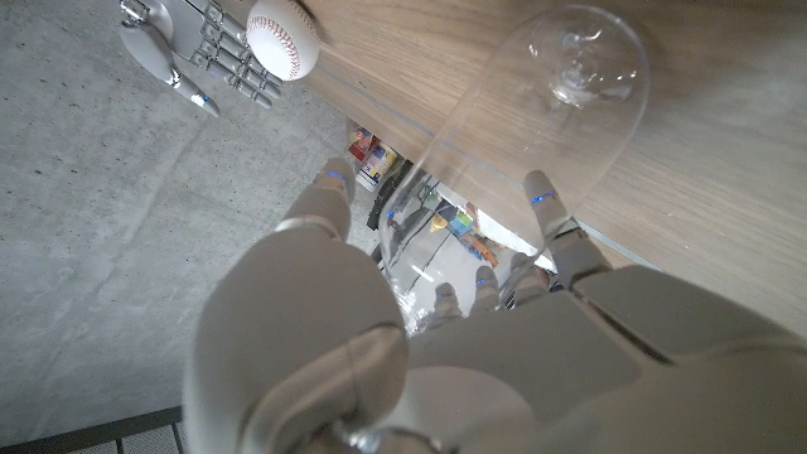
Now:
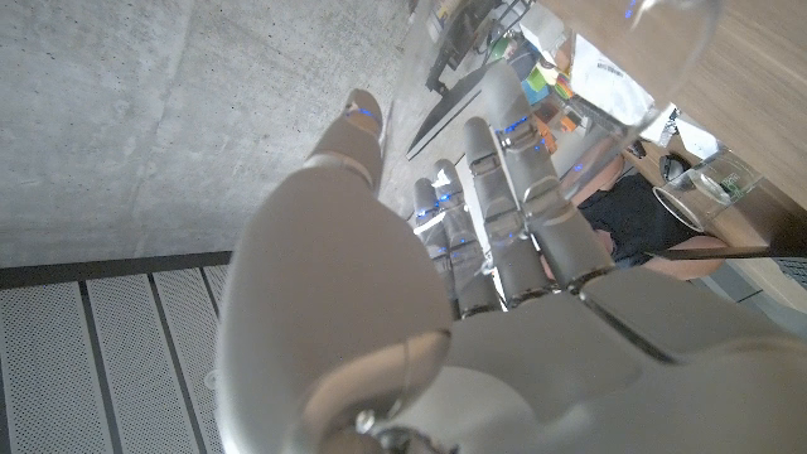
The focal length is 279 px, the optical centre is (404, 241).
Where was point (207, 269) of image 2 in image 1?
[126, 439]
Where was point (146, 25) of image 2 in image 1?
[111, 204]
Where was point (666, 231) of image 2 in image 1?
hidden
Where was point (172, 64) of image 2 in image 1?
[130, 231]
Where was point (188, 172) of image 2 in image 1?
[126, 327]
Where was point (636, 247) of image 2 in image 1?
hidden
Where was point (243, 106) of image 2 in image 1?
[198, 258]
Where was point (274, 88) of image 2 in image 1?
[231, 240]
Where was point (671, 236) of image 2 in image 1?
hidden
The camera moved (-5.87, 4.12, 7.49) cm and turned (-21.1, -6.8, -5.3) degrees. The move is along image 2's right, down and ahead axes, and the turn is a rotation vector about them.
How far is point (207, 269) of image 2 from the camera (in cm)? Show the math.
Match in image 1: (126, 439)
Lens distortion: small, but non-square pixels can throw off triangulation
Depth by eye ≈ 146.1 cm
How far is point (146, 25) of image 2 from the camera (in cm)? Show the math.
Match in image 1: (111, 204)
Lens distortion: small, but non-square pixels can throw off triangulation
Depth by eye ≈ 73.5 cm
